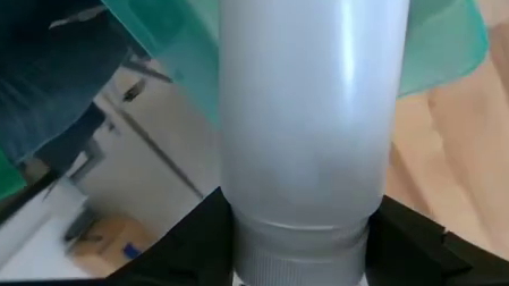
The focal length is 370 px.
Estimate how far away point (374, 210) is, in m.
0.084
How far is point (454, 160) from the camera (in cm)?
29.6
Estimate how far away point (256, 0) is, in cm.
7.0
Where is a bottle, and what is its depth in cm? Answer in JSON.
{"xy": [313, 18], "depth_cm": 6.7}
